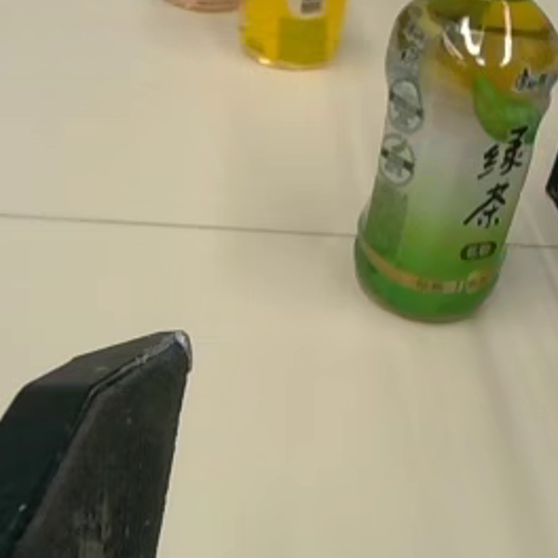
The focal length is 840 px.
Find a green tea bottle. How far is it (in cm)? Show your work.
Position in the image: (455, 129)
Opposite edges: (387, 89), (537, 134)
Apparent size = √((537 − 387)² + (134 − 89)²) = 157 px
Physical size ≈ 5.6 cm
Depth = focal length × physical size / apparent size = 840 × 5.6 / 157 = 30.0 cm
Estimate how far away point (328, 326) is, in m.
0.33
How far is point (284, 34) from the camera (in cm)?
47.9
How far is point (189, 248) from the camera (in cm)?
34.8
